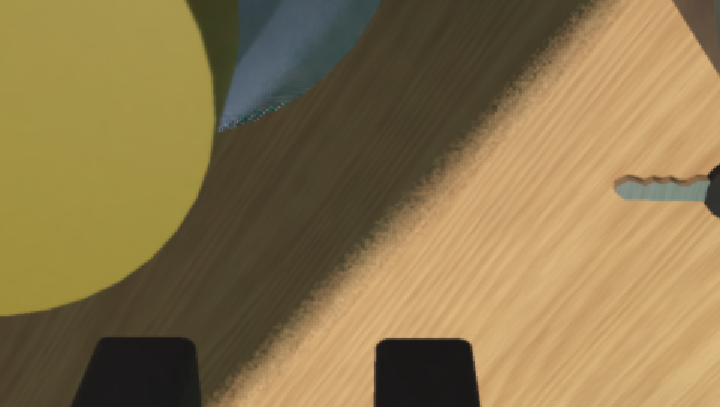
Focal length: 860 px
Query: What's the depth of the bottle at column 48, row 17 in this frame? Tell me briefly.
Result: Somewhere near 1.8 inches.
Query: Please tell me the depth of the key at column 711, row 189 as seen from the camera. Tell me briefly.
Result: 9.3 inches.
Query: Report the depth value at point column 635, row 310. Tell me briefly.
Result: Maybe 10.4 inches.
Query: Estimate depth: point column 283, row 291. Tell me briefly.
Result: Approximately 10.1 inches.
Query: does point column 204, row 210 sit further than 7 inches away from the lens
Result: Yes.
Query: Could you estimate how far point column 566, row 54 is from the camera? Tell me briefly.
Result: 8.6 inches or so.
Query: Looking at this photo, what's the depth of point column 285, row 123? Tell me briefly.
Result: I'd estimate 9.0 inches.
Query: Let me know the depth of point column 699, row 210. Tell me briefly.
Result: Roughly 9.7 inches from the viewpoint.
